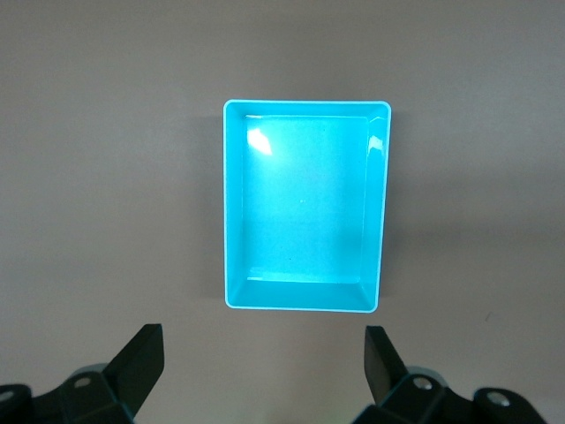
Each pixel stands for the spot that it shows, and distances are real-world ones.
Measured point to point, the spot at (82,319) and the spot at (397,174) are 663 mm apart.
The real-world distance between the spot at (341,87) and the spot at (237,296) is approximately 393 mm.
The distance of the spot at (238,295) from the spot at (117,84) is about 420 mm.
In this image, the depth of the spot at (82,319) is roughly 670 mm.
